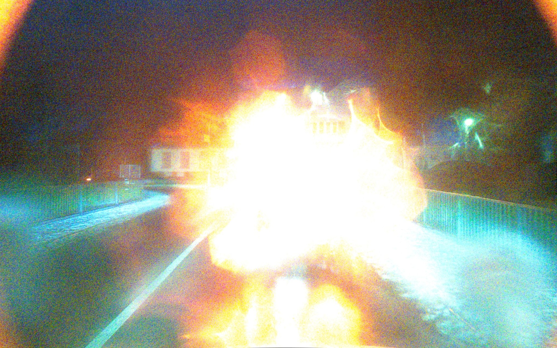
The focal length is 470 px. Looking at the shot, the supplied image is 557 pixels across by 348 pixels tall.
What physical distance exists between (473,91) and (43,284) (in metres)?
15.8

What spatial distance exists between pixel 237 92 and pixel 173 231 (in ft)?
146

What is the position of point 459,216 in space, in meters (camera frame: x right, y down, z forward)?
(3.49, 0.85, 9.23)

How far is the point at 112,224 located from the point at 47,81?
16270 mm

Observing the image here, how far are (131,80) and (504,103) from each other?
2911 inches

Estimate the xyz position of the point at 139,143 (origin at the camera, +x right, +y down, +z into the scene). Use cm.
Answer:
(-2106, -385, 6875)

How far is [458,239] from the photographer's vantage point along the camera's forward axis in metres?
9.28

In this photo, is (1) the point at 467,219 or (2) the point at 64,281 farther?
(1) the point at 467,219

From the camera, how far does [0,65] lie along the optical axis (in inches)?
930

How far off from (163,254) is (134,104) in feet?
220

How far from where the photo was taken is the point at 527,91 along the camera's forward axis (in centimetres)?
1384

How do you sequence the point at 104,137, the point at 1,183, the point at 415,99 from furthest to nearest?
the point at 104,137
the point at 1,183
the point at 415,99

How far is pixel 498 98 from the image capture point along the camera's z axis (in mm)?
13956

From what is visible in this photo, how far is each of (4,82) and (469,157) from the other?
74.5 ft

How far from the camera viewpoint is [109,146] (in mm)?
67531

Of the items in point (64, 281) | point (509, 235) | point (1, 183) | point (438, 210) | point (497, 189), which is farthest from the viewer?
point (1, 183)

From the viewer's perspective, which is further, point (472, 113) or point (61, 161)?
point (61, 161)

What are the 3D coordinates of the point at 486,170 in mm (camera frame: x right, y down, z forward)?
(6287, -32, 14494)

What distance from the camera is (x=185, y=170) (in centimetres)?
5462

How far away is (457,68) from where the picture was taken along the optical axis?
1732cm

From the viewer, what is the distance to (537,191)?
14.2 m

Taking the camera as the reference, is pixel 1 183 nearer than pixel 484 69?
No

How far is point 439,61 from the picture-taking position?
15.9m
